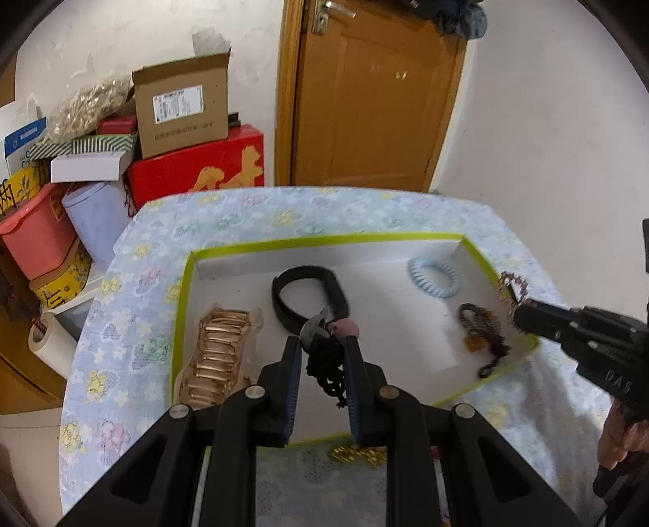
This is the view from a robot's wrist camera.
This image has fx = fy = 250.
The red box @ [197, 173] — depth? Tell me briefly. If it isn't there, say 'none'.
Around 0.597 m.
Along the viewing direction, how far away is the spot at [156, 152]? Tell me briefly.
That's 0.502 m.
From the cardboard box @ [181, 107], how far is the spot at [308, 267]? Tell me briefly. If it isn't there, say 'none'.
approx 0.584 m
Where in the image can you see the wooden door? If it isn't there, say 'none'.
[378, 99]
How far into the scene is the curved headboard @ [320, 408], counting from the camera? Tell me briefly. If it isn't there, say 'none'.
none
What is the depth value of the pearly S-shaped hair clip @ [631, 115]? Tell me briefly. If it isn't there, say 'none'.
none
